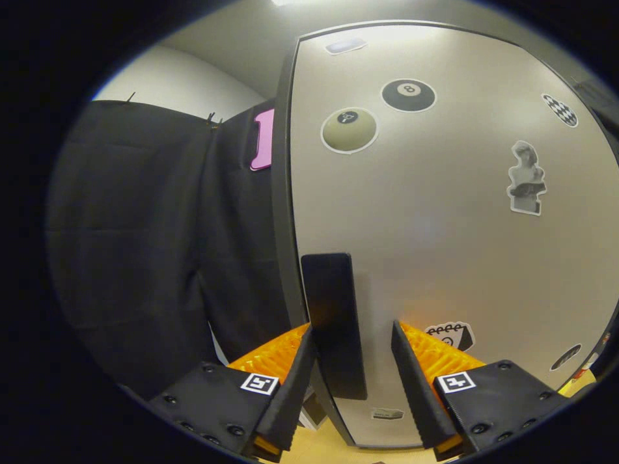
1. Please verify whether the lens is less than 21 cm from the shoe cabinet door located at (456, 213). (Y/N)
Y
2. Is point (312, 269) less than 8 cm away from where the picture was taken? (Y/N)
N
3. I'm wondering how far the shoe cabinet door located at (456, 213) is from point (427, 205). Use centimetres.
2.2 cm
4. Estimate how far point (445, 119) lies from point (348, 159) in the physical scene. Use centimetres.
8.8 cm
